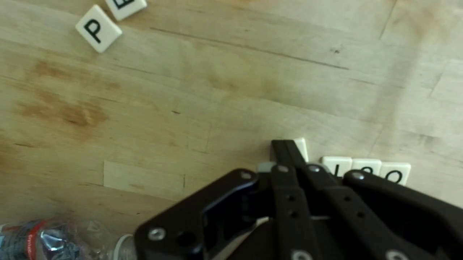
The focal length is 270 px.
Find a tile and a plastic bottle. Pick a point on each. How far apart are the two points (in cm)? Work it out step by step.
Tile: at (95, 26), depth ≈ 14.6 cm
Plastic bottle: at (56, 238), depth ≈ 17.9 cm
Difference across the image ≈ 13.7 cm
Depth difference = 17.9 − 14.6 = 3.3 cm
Distance = √(difference across the image² + depth difference²) = √(13.7² + 3.3²) = 14.1 cm
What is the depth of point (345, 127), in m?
0.167
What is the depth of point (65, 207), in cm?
21.2
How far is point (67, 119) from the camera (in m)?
0.177
